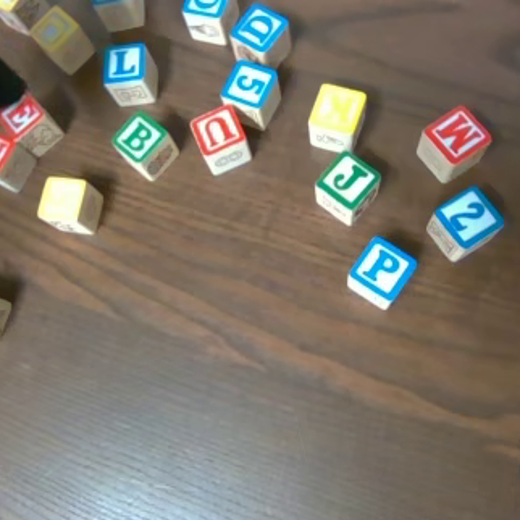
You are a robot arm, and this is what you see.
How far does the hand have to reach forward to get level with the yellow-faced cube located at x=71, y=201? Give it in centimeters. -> 27
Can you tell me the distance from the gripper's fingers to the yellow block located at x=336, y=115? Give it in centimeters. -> 29
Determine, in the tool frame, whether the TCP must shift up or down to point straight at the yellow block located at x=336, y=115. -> up
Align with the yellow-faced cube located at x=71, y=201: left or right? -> left
